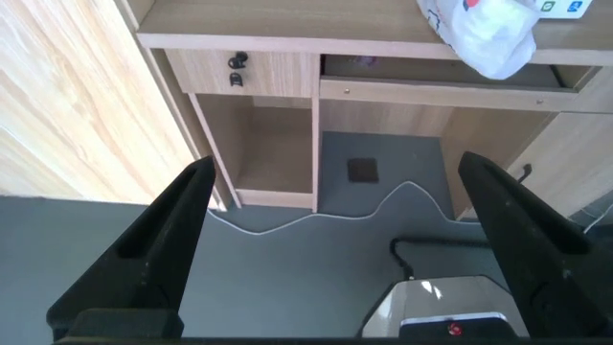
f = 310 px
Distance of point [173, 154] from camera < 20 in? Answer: Nope.
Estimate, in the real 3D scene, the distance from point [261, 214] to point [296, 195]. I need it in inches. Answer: Approximately 6.5 in.
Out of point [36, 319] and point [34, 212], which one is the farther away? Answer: Point [34, 212].
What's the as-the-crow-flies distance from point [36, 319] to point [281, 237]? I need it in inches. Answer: Approximately 30.0 in.
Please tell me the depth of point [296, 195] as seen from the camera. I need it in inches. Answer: Approximately 41.6 in.
